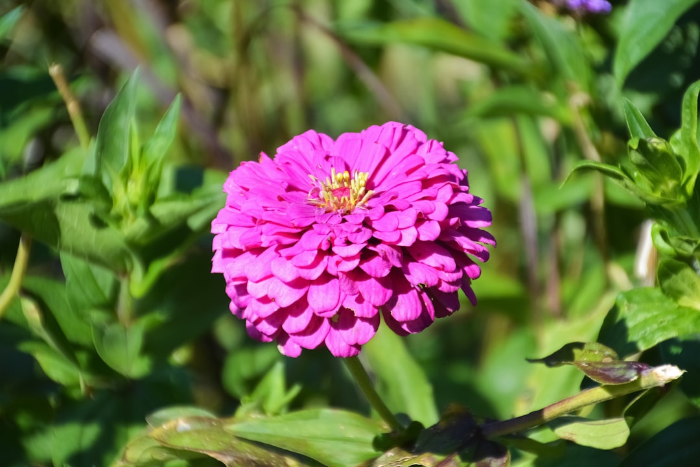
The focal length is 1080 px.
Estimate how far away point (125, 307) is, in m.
0.36
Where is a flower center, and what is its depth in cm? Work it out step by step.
Location: (340, 191)
Endpoints: (308, 196), (373, 191)
Size in the image = √((373 - 308)² + (196 - 191)²) = 65 px
True size ≈ 1.8 cm
Distance = focal length · true size / size in the image = 1080 · 1.8 / 65 = 29.9 cm
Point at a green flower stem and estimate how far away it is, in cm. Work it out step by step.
Location: (582, 401)
Endpoints: (482, 433), (682, 370)
Size in the image = √((682 - 482)² + (433 - 370)²) = 210 px
True size ≈ 5.8 cm
Distance = focal length · true size / size in the image = 1080 · 5.8 / 210 = 29.8 cm
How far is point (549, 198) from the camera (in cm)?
44.9
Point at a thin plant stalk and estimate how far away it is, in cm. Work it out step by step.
Location: (372, 393)
Endpoints: (348, 359), (397, 431)
Size in the image = √((397 - 348)² + (431 - 359)²) = 87 px
True size ≈ 2.5 cm
Distance = focal length · true size / size in the image = 1080 · 2.5 / 87 = 31.0 cm
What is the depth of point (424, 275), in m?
0.27
